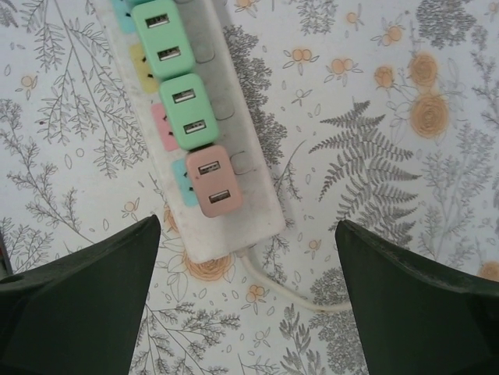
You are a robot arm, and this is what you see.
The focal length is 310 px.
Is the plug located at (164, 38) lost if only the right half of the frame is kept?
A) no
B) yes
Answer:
B) yes
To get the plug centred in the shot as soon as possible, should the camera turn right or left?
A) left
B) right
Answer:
A) left
